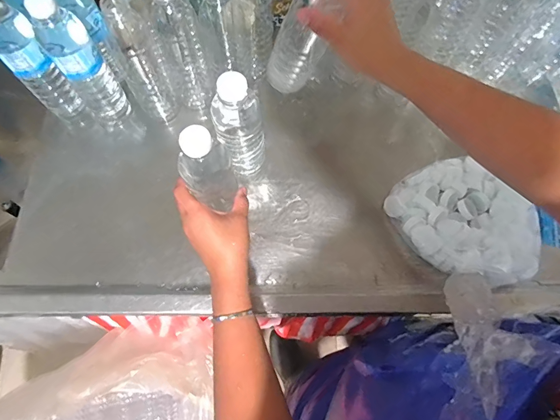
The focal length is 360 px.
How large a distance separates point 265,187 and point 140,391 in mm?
615

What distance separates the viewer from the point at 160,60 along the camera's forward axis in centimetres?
53.6

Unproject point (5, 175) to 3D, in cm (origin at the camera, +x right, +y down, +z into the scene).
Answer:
(-74.2, -9.3, 93.5)

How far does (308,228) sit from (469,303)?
0.268 m

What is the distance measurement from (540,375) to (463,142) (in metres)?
0.240

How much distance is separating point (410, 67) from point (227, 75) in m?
0.187

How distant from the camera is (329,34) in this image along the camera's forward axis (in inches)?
14.45

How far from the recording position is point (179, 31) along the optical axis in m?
0.519

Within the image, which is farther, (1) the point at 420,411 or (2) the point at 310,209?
(2) the point at 310,209

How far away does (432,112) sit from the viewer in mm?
375

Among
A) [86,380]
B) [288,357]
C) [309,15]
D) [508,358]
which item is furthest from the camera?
[288,357]

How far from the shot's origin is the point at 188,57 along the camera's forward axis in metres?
0.546

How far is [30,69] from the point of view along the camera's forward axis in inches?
18.65

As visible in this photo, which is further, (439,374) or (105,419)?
(105,419)

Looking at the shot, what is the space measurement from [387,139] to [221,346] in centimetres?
45.9

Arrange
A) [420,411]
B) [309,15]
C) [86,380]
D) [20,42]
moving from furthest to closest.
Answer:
[86,380] > [20,42] > [309,15] > [420,411]

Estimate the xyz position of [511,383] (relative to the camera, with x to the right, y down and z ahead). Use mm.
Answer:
(129, 96, 209)

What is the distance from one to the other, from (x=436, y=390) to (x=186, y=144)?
28.6 cm

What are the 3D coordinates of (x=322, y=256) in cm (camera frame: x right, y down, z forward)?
(6.1, 6.6, 51.7)

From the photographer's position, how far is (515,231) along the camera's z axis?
0.479 m

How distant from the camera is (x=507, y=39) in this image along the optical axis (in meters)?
0.561

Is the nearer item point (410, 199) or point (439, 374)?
point (439, 374)

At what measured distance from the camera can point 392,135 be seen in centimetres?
64.9
